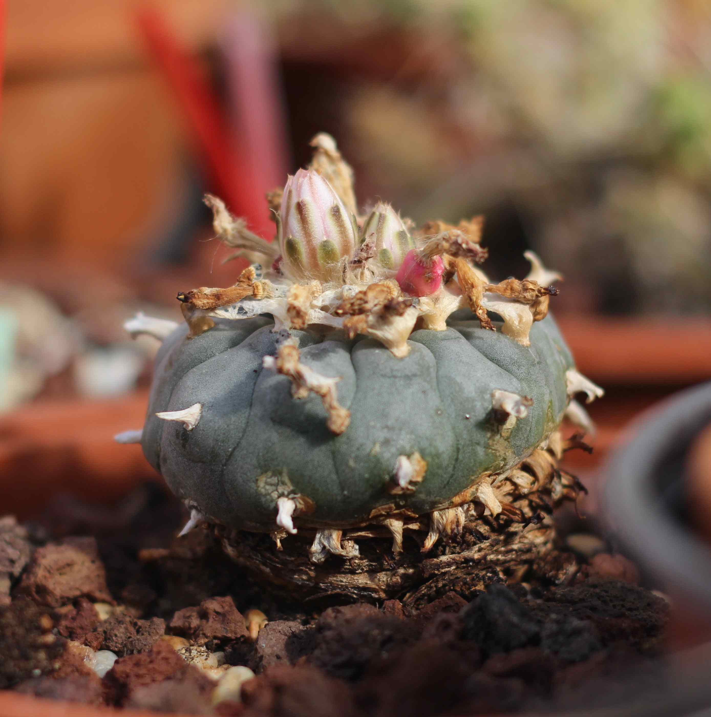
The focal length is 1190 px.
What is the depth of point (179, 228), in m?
0.359
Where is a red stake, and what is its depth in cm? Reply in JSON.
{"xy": [205, 122], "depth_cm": 27.3}
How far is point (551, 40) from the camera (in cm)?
27.5
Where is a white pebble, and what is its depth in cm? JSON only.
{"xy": [231, 685], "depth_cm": 11.0}
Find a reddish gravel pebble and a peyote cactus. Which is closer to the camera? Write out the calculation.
Reddish gravel pebble: at (66, 573), depth ≈ 13.0 cm
Peyote cactus: at (364, 400), depth ≈ 10.8 cm
Depths: 10.8 < 13.0
Answer: peyote cactus
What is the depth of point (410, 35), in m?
0.309
